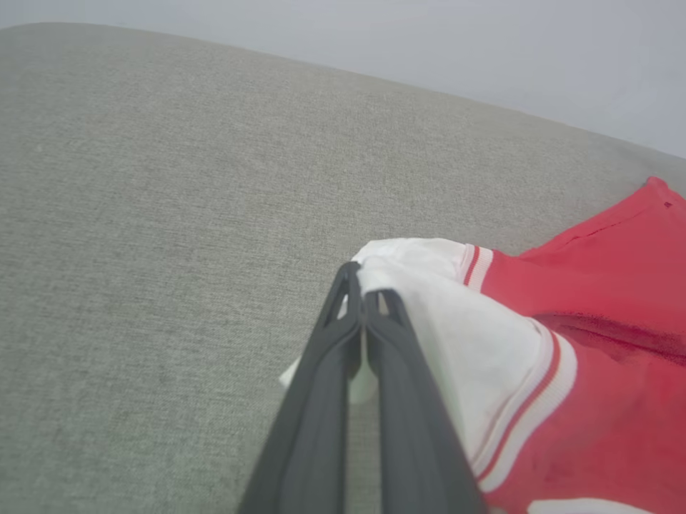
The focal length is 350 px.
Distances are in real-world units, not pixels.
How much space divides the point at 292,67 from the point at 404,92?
128mm

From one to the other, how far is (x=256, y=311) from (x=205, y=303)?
0.03 meters

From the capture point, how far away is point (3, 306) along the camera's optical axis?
0.547 ft

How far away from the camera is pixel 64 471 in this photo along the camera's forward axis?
13.7 cm

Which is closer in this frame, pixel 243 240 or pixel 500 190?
pixel 243 240

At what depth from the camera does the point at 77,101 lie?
27.1 cm

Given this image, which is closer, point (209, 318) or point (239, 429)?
point (239, 429)

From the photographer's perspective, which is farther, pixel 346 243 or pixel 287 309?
pixel 346 243

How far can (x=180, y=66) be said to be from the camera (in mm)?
337

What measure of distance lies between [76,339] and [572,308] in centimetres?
25.8

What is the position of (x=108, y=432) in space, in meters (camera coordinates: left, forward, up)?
(0.092, 0.145, -0.069)

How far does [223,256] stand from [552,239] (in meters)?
0.23

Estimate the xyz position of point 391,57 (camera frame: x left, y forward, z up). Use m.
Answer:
(-0.077, 0.546, 0.322)

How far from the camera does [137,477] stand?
139 millimetres

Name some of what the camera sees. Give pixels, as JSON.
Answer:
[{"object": "white sleeve", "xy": [446, 321]}]

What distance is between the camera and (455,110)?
0.37 meters

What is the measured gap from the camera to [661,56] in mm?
502

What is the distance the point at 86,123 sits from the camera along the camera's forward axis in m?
0.25
